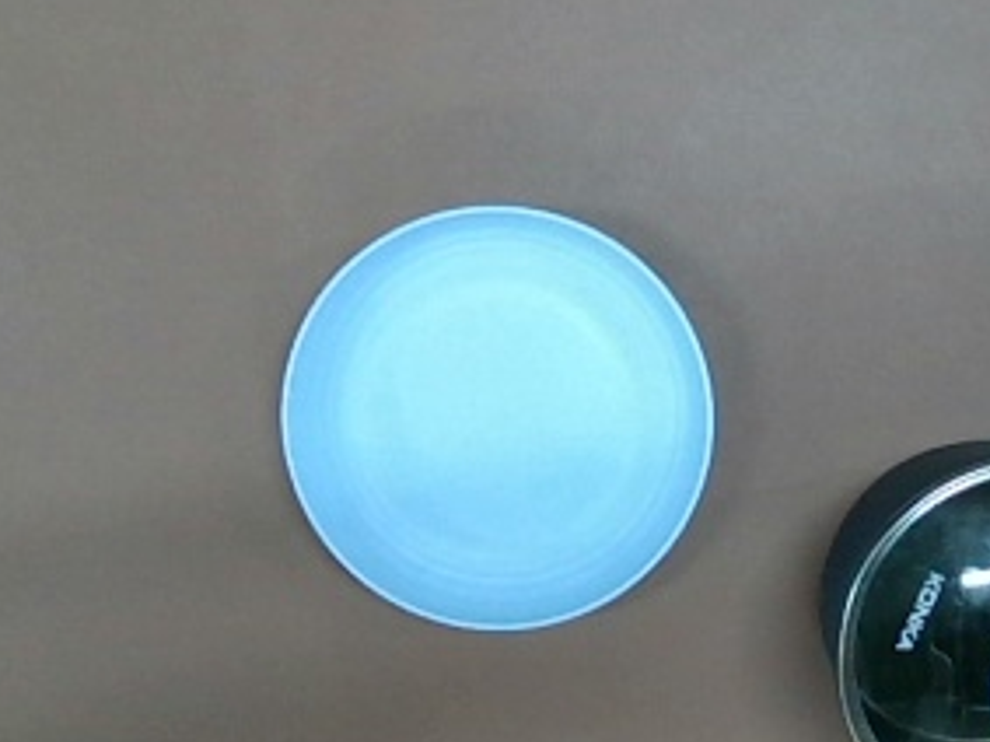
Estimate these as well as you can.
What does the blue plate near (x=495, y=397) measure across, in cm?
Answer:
Close to 19.7 centimetres.
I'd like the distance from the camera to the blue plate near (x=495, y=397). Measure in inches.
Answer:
About 25.3 inches.
